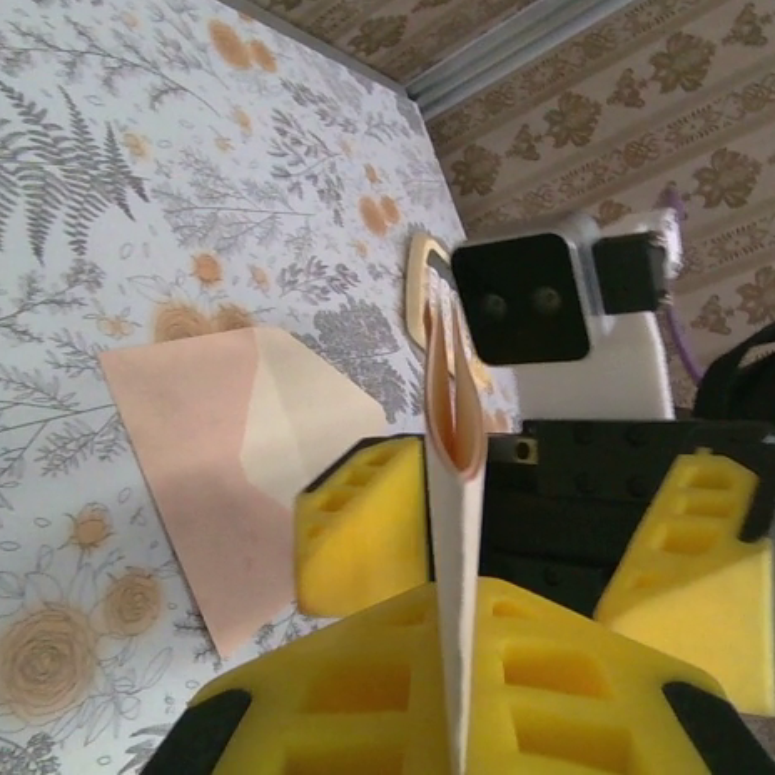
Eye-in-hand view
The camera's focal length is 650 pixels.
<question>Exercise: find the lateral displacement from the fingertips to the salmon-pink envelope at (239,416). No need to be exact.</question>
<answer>left: 12 cm</answer>
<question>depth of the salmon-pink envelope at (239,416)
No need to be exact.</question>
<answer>38 cm</answer>
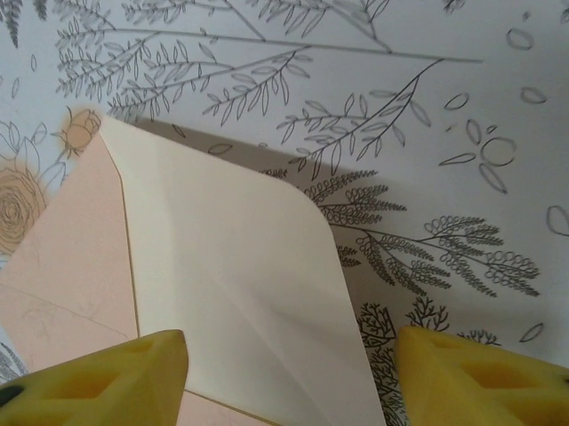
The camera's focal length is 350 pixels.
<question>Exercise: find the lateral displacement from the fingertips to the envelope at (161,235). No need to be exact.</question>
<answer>left: 5 cm</answer>
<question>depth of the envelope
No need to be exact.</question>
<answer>13 cm</answer>
